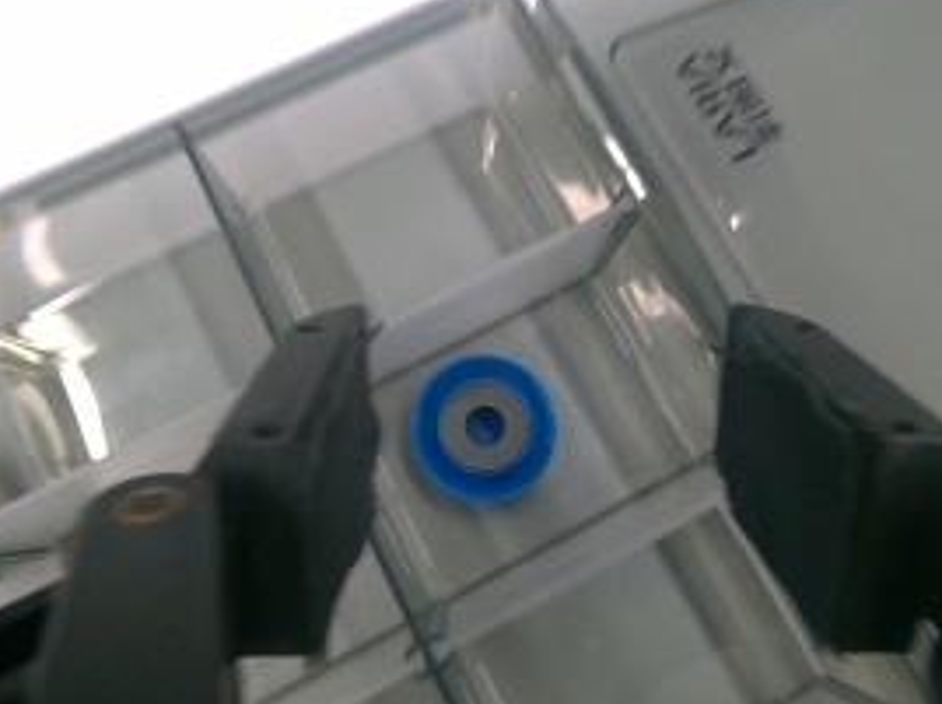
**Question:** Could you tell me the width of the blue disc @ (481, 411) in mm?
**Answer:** 29mm

